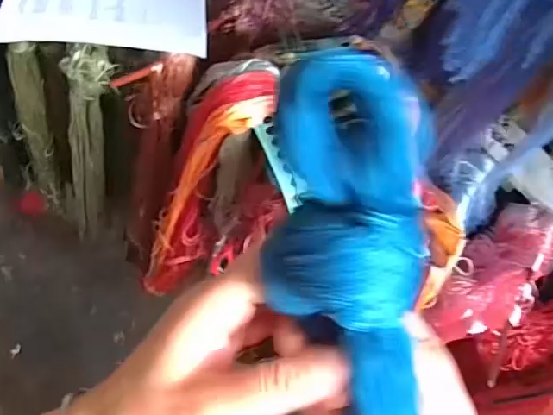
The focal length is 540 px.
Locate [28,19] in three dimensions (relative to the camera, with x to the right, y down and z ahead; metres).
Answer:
(-0.229, -0.200, 0.474)

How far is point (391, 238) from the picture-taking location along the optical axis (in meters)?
0.190

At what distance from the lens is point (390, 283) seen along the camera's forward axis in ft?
0.639

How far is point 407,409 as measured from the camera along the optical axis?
213 mm

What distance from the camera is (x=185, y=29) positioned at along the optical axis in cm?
52.1

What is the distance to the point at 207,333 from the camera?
0.738 feet

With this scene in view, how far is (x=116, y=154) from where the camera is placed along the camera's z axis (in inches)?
29.57

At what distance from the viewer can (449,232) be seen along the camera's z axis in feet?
1.387

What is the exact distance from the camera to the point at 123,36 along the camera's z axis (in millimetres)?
495

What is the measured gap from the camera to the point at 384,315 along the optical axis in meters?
0.200
